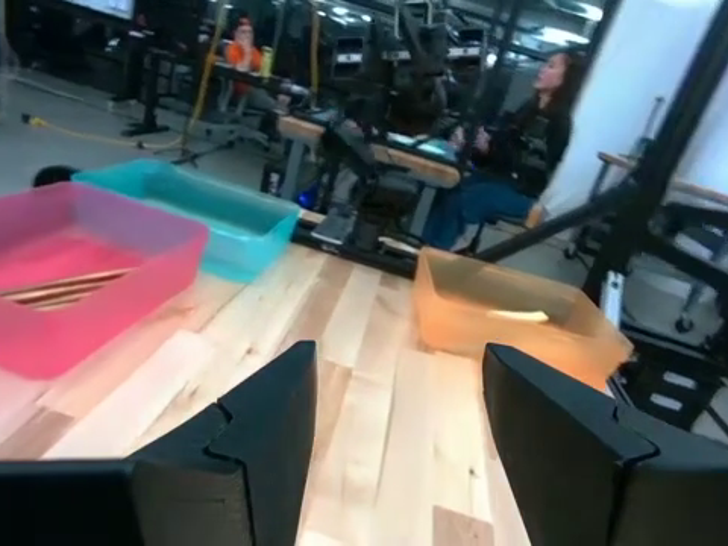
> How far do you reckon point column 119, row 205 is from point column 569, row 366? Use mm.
574 mm
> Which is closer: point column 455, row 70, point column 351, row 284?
point column 455, row 70
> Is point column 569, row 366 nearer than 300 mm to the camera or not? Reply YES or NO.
NO
